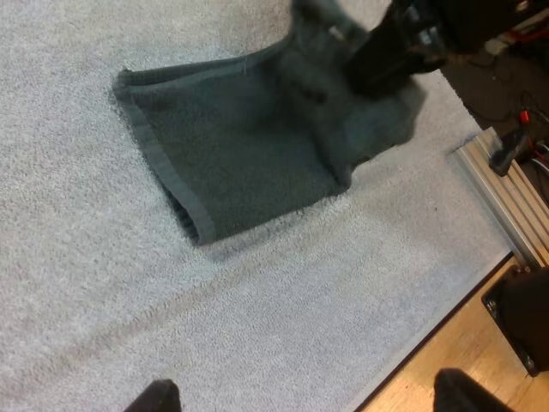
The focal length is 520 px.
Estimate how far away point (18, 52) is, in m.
0.359
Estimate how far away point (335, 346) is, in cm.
40.5
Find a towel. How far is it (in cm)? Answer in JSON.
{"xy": [254, 136], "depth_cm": 43.4}
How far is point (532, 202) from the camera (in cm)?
58.5
